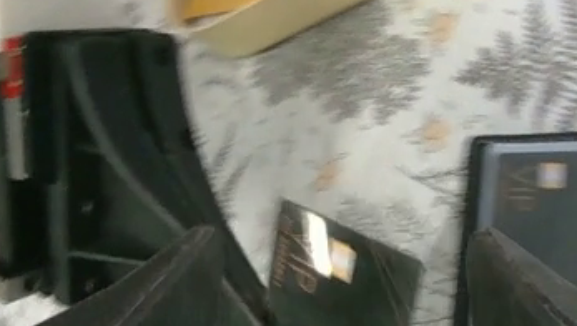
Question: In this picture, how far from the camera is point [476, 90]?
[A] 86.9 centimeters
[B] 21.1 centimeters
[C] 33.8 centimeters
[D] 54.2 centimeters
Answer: C

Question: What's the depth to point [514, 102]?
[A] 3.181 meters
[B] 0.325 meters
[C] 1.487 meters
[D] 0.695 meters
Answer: B

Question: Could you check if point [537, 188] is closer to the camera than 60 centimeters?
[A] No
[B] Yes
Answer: B

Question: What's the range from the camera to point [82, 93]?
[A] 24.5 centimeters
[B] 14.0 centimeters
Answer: A

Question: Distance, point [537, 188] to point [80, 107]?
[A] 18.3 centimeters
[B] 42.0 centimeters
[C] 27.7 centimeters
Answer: A

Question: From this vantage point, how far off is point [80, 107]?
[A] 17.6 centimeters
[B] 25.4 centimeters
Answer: B

